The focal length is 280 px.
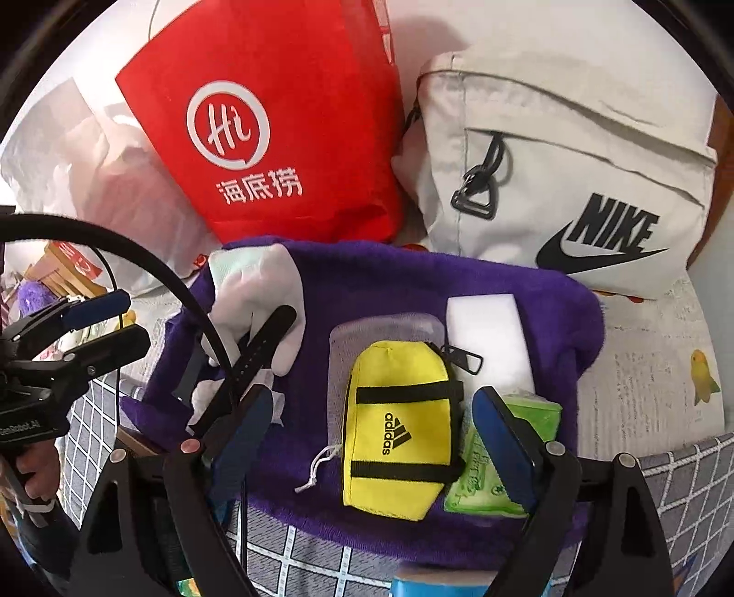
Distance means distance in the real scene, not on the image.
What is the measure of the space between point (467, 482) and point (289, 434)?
12.7 centimetres

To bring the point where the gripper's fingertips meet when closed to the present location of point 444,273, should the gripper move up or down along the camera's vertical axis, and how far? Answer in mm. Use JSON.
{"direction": "up", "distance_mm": 67}

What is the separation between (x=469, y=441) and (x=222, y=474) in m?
0.120

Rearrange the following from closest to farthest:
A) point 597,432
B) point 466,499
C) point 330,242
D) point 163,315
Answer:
1. point 466,499
2. point 597,432
3. point 330,242
4. point 163,315

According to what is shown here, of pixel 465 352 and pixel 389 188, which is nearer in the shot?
pixel 465 352

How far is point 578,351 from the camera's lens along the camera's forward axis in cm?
15.3

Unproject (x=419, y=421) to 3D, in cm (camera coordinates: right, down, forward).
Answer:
(2.6, 6.3, 15.1)

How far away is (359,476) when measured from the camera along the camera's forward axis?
0.479 feet

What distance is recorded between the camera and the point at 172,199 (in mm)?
260

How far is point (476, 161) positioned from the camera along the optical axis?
0.171 metres

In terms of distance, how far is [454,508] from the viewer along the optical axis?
0.419 feet

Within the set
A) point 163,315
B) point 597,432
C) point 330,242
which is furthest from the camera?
point 163,315

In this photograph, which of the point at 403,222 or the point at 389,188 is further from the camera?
the point at 403,222

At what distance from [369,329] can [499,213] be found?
131 millimetres

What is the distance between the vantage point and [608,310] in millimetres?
198

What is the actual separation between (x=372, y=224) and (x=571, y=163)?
0.172m

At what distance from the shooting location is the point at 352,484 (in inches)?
5.72

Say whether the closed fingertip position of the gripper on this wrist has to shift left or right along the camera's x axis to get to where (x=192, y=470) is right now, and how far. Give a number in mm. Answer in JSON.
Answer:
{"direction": "left", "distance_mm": 50}

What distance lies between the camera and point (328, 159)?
0.186 meters

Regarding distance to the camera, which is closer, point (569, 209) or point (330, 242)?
point (569, 209)

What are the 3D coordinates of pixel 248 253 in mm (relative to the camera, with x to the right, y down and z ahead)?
(-113, -53, 235)

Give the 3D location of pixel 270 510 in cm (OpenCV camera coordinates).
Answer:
(-6.2, 12.0, 13.2)

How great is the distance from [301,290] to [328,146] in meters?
0.121

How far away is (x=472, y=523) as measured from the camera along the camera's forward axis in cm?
12.7

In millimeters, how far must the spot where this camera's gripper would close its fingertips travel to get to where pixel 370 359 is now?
49

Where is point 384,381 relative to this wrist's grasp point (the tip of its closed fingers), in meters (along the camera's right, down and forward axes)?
(0.006, 0.006, 0.041)

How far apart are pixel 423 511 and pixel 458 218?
7.70 inches
